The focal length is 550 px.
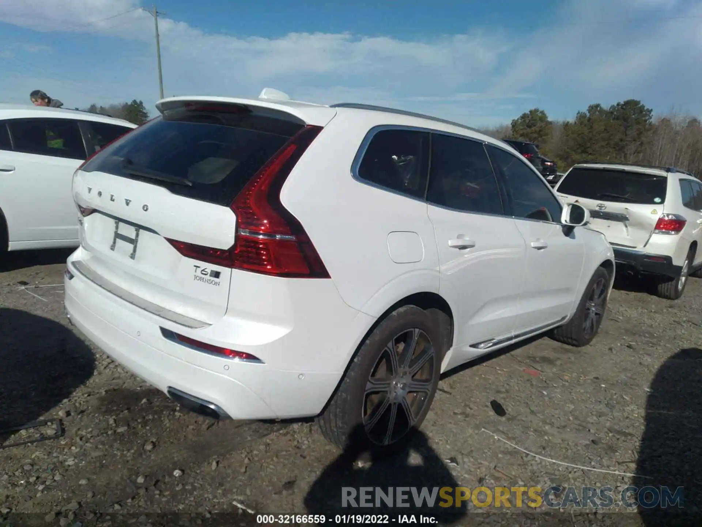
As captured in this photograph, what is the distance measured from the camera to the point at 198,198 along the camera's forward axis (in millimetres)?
2318

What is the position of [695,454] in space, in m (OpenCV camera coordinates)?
(2.09, 1.16, 3.31)

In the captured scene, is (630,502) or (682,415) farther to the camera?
(682,415)

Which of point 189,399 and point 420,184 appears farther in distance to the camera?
point 420,184

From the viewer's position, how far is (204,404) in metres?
2.30

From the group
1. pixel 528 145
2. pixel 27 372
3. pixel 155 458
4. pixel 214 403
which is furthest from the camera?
pixel 528 145

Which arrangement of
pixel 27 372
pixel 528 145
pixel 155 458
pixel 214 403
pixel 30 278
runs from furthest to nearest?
pixel 528 145
pixel 30 278
pixel 27 372
pixel 155 458
pixel 214 403

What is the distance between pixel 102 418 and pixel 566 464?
104 inches

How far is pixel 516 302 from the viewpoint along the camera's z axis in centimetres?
379

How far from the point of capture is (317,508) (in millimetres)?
2553

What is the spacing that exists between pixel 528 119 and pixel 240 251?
46.9 m

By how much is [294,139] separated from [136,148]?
955 mm

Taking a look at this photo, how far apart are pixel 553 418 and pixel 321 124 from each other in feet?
8.22

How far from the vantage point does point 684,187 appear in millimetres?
7219

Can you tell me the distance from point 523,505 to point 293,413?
1288 mm

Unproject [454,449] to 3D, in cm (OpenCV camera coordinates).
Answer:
(59, 106, 312)

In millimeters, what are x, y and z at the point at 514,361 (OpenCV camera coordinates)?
(1372, 823, 4574)

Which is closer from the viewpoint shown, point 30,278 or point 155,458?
point 155,458

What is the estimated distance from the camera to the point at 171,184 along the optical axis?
2449 millimetres

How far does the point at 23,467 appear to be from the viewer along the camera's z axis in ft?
8.59

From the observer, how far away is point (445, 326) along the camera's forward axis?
315cm

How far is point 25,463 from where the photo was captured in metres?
2.65

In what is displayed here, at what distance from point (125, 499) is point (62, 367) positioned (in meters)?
1.53
